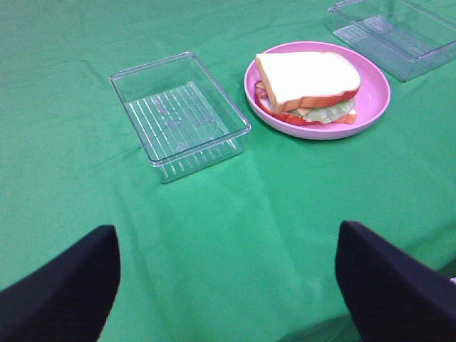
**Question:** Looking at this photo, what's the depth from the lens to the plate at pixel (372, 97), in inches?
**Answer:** About 20.7in from the camera.

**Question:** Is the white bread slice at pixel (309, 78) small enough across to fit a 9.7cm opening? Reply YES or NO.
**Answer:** NO.

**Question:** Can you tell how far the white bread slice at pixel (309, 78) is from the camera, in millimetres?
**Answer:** 485mm from the camera.

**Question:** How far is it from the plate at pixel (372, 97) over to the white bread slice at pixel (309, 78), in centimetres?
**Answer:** roughly 11.3cm

